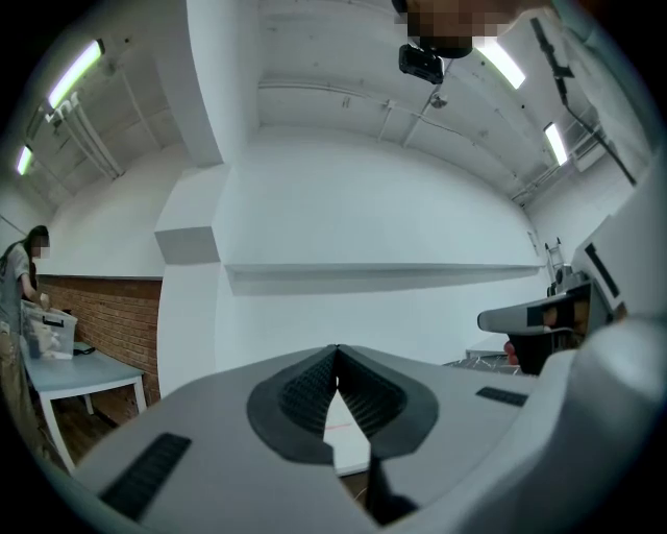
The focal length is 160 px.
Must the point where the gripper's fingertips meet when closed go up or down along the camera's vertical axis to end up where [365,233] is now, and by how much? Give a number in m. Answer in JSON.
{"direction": "up", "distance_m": 0.286}

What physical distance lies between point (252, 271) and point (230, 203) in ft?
1.434

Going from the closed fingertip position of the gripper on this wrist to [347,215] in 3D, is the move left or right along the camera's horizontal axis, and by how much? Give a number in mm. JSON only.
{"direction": "right", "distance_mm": 84}

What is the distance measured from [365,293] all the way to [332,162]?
108.8cm

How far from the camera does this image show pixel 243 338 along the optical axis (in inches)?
31.14

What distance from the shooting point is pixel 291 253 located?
0.840 meters

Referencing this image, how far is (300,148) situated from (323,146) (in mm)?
219

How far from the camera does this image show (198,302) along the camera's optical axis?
0.637 metres

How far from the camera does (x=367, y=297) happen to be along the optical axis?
39.56 inches

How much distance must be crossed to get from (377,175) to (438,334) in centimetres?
137.9

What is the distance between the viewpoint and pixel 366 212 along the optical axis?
40.62 inches

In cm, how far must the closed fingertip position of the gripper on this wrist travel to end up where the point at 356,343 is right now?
89.9

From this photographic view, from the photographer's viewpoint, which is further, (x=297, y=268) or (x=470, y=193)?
(x=470, y=193)

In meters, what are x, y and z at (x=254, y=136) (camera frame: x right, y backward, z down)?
(-0.761, -1.154, -1.296)

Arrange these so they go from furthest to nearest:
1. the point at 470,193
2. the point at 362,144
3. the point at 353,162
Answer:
the point at 470,193, the point at 362,144, the point at 353,162

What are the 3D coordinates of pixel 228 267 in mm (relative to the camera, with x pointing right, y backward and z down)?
(-582, -781, -12)

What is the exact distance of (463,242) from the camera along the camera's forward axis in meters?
1.160

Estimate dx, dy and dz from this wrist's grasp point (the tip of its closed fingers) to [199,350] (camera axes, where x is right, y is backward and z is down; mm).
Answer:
(-648, -456, 336)

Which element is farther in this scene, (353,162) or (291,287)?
(353,162)

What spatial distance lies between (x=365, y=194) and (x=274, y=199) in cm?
64.6

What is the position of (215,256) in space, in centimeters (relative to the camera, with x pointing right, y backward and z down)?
(-61.7, -70.7, -7.2)

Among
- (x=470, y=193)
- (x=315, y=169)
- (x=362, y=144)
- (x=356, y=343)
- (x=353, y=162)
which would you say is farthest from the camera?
(x=470, y=193)

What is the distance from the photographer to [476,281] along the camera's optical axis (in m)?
1.269

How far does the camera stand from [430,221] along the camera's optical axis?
3.744 ft

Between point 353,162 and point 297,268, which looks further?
point 353,162

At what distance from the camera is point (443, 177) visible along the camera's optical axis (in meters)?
1.478

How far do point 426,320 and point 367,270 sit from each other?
1.942ft
